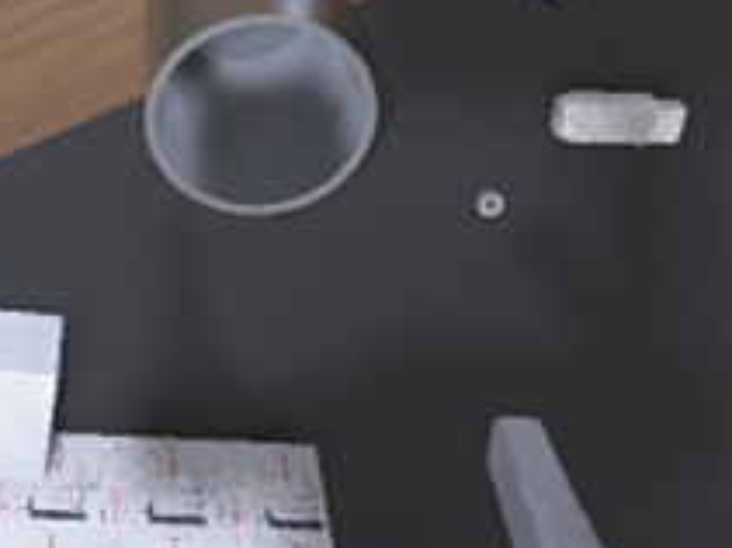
> Who is nearer to the camera, the mug seen at (254, 81) or the spot at pixel (463, 352)?
The mug seen at (254, 81)
> Compute the norm of the vector from the spot at pixel (463, 352) to the mug seen at (254, 81). Answer in centimetres. A rough figure will do.
20 cm
> depth from camera for the spot at pixel (483, 411)
Answer in centimetres. A rough figure will do.
60 cm
> Let me know the depth of the spot at pixel (539, 50). Answer in centimetres. A rough figure will do.
48 cm
> what depth is the spot at pixel (723, 261) at
Answer in centimetres. A rough figure will do.
56 cm
> How far away does the spot at pixel (608, 476) sit from the point where this was shot, in centimetres? A rough figure will do.
65 cm
> Determine the distance from the spot at pixel (608, 476) to the spot at pixel (539, 50). Answer in centimetres. A rough figure will do.
26 cm
> From this vantage point, how far off is the spot at pixel (366, 81), in centimetres? A rough figure will do.
35 cm
